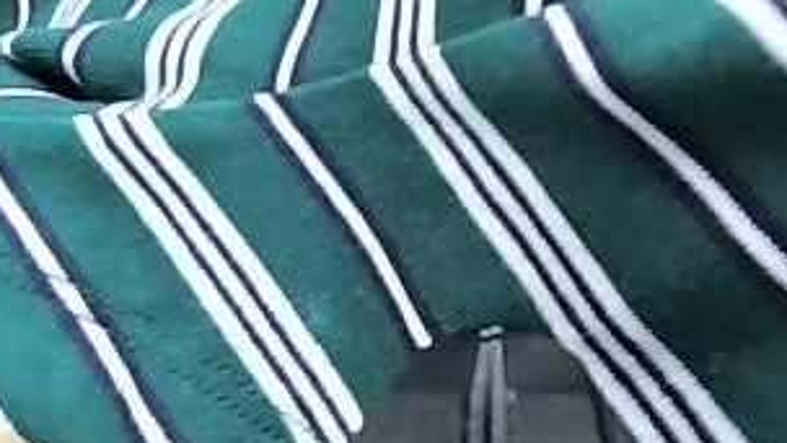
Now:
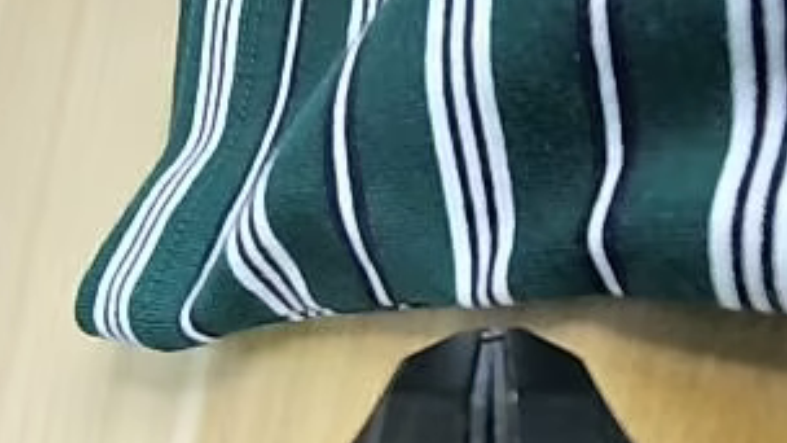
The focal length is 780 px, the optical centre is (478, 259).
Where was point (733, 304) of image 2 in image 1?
moved
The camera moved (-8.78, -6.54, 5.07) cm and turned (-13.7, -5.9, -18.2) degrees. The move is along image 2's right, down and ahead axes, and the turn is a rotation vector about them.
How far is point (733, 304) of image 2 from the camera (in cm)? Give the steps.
Same point in image 1: it moved, so can't triangulate
Depth ≈ 8.8 cm
